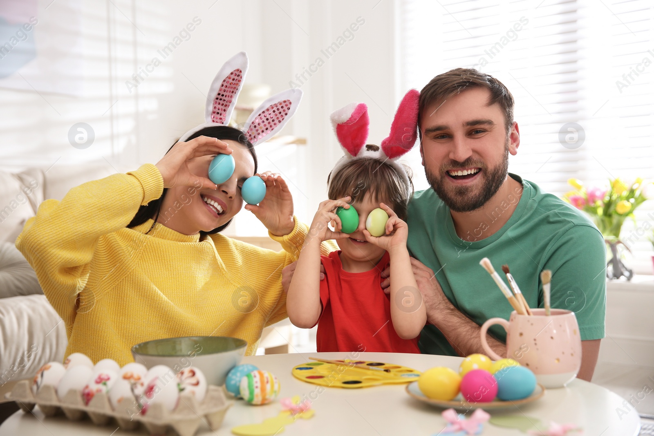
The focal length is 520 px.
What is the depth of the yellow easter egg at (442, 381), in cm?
64.0
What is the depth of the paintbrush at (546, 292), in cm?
72.4
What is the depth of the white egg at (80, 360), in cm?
64.8
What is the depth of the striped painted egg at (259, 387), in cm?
66.1
